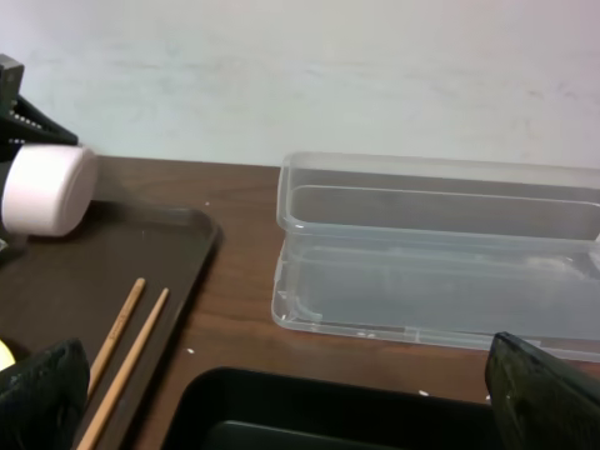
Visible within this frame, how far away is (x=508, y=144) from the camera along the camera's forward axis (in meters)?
0.583

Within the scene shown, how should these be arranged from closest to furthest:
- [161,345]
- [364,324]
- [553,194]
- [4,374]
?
1. [4,374]
2. [161,345]
3. [364,324]
4. [553,194]

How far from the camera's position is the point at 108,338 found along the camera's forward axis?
0.301 m

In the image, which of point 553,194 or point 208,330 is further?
point 553,194

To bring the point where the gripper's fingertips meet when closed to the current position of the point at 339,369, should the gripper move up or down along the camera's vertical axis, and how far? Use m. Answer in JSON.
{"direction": "down", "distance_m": 0.072}

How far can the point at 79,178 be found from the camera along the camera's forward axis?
0.380 meters

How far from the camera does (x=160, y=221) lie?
1.508 feet

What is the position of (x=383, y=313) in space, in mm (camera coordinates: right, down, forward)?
(70, 75, 350)

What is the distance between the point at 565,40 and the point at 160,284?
55.8 centimetres

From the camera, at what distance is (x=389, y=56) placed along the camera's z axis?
0.535 meters

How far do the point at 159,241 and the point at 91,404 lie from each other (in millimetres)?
196

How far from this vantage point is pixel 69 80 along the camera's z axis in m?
0.574

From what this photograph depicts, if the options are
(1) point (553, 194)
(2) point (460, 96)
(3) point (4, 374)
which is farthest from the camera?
(2) point (460, 96)

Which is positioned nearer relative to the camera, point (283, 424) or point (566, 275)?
point (283, 424)

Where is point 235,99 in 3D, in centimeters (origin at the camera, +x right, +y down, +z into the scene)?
(-9.3, -17.9, 57.4)

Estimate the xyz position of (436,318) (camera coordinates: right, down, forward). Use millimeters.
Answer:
(115, 79, 348)

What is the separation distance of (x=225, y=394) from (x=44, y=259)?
0.258 metres

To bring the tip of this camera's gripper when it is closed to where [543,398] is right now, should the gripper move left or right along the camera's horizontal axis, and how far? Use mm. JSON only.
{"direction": "right", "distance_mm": 51}

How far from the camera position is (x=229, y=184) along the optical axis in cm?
55.7

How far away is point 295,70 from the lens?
1.806ft

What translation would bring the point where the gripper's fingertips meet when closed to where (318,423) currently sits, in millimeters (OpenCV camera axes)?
(16, 88, 156)

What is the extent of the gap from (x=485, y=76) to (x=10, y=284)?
23.38 inches

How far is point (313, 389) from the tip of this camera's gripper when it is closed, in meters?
0.158

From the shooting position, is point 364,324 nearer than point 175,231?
Yes

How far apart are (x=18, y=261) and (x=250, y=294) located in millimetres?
233

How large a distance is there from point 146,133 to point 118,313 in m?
0.359

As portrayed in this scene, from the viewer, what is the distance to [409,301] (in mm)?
358
